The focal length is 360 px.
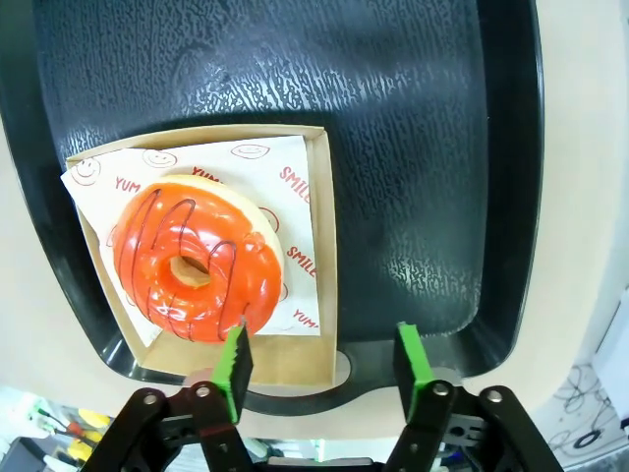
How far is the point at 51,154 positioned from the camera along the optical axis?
17.5cm

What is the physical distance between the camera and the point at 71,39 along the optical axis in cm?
14.2

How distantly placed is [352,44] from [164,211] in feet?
0.358

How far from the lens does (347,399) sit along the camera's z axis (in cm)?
20.8

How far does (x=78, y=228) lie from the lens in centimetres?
20.0

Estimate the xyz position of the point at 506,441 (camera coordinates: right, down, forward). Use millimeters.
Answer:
(49, 51, 74)

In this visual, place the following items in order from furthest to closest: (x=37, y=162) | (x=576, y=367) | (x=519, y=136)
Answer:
(x=576, y=367) → (x=37, y=162) → (x=519, y=136)

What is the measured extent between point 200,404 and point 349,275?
12.3 cm

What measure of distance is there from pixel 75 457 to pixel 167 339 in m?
0.759

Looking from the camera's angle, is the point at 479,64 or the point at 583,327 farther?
the point at 583,327

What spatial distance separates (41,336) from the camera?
0.272 metres

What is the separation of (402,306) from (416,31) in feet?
0.488

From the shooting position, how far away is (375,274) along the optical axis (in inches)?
7.71

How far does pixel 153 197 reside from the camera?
0.140 m

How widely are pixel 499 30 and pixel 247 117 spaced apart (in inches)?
4.89

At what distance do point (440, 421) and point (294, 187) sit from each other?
10.5cm

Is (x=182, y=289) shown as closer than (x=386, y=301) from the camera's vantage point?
Yes

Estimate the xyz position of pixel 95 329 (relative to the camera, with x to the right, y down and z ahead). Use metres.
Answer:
(-0.162, 0.062, 0.219)

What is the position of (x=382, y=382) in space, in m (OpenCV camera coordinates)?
(0.040, 0.086, 0.208)

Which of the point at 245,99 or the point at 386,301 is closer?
the point at 245,99

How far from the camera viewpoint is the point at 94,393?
0.303 meters

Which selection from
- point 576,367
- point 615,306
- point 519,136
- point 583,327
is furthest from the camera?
point 576,367

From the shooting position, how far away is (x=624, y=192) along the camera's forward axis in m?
0.160
